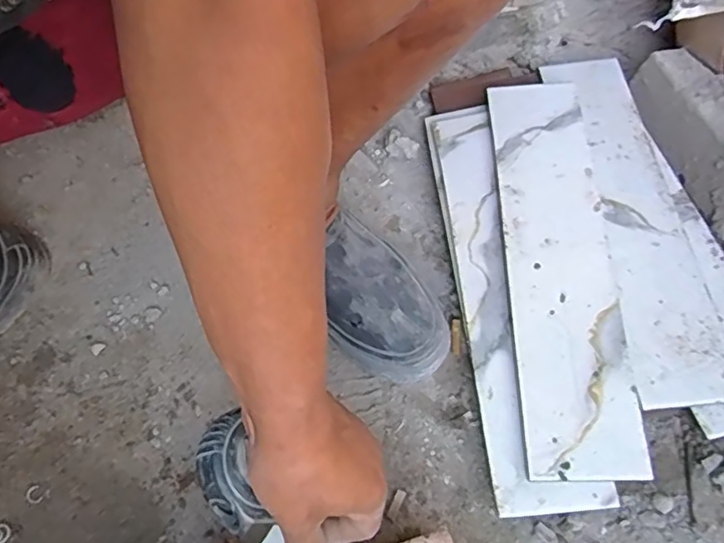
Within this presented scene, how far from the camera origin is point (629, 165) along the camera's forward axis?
1.973ft

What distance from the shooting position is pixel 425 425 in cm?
52.6

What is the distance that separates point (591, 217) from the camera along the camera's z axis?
0.552 m

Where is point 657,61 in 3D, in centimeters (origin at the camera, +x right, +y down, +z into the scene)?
(31.6, -22.4, 63.2)

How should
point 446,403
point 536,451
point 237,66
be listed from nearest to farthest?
point 237,66 → point 536,451 → point 446,403

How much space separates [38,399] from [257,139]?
411 mm

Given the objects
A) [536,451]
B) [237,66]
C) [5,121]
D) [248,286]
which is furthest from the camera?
[536,451]

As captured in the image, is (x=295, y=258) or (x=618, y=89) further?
(x=618, y=89)

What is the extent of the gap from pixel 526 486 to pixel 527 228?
0.227 metres

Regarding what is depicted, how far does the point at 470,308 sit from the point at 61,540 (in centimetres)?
39.4

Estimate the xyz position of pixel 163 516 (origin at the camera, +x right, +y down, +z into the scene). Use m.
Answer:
(-0.163, 0.201, 0.483)

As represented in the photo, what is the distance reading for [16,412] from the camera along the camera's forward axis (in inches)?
20.61

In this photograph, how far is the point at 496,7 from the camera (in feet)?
1.038

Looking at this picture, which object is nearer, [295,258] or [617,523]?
[295,258]

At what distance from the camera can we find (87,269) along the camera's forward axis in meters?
0.589

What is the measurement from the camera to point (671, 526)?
47.5 cm

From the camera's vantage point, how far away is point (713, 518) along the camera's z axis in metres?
0.476

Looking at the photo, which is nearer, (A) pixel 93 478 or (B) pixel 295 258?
(B) pixel 295 258

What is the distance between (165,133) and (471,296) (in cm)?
35.6

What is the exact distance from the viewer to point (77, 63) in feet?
1.219

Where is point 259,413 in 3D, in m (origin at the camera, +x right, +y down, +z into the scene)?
(-0.054, 0.075, 0.311)

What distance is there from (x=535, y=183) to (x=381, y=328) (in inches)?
8.24

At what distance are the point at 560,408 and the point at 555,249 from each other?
0.477 feet
